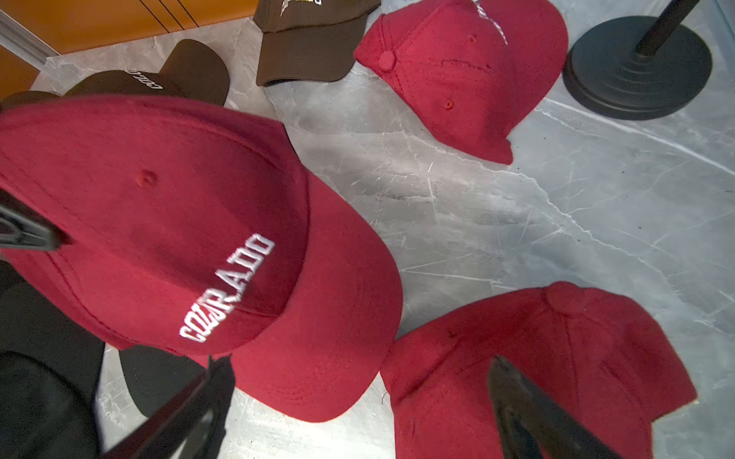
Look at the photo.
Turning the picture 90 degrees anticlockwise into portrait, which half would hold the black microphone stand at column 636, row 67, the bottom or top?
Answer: top
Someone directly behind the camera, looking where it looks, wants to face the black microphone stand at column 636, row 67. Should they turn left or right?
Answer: right
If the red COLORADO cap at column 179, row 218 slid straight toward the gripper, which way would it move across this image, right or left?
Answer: right
